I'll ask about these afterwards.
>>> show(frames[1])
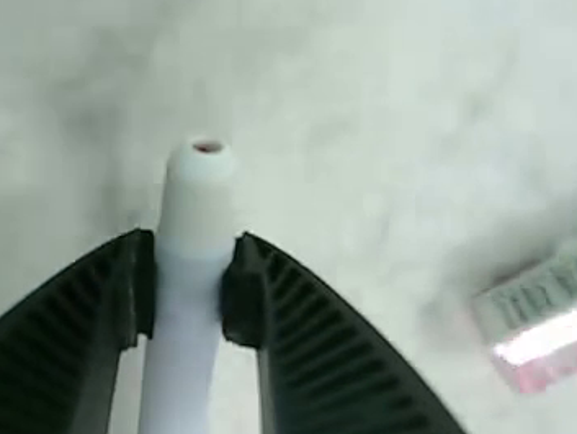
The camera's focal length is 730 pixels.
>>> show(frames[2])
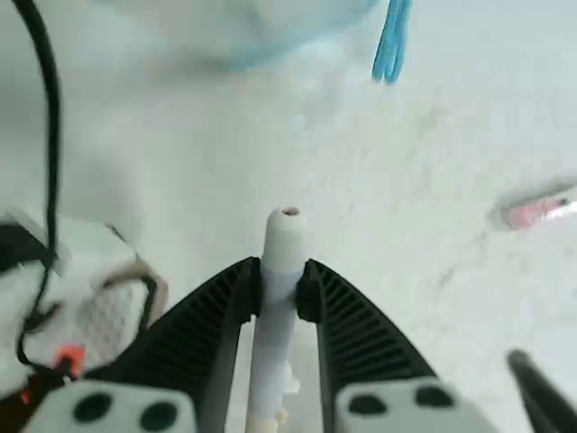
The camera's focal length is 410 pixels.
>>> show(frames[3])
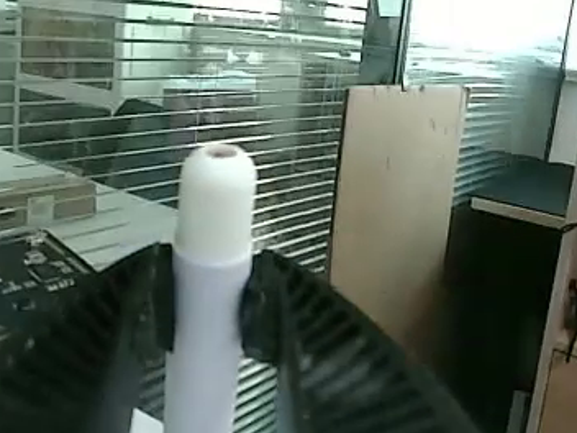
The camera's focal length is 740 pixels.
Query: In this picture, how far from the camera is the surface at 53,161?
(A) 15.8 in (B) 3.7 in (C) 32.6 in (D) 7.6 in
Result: (C)
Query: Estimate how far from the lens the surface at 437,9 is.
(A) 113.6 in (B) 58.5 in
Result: (B)
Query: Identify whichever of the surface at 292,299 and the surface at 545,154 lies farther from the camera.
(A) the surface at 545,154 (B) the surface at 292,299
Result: (A)
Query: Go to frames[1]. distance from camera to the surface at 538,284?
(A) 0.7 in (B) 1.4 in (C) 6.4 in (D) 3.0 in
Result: (C)
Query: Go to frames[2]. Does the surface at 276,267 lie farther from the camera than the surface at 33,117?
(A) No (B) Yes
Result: (A)
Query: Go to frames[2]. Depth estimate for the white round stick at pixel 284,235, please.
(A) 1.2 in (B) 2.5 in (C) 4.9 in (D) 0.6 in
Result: (C)
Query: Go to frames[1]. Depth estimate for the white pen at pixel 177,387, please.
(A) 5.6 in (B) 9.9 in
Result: (A)
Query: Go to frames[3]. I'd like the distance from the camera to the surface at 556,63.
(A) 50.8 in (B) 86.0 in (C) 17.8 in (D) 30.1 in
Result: (B)
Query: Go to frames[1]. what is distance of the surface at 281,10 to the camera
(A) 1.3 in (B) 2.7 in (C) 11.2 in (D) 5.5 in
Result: (D)
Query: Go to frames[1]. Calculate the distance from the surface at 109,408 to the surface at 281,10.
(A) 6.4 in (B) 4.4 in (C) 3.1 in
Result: (C)
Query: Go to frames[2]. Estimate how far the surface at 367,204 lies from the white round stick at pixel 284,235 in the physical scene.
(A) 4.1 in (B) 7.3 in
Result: (B)
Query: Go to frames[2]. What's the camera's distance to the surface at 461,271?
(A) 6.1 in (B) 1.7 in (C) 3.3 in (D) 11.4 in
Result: (D)
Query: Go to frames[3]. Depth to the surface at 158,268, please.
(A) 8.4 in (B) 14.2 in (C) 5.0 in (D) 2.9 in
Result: (C)
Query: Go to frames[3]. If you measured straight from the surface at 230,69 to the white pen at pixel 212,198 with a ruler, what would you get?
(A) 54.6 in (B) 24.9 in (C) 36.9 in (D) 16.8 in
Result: (C)
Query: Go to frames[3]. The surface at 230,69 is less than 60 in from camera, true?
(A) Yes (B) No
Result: (A)
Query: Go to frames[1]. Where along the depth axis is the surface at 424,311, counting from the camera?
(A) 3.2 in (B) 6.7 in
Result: (B)
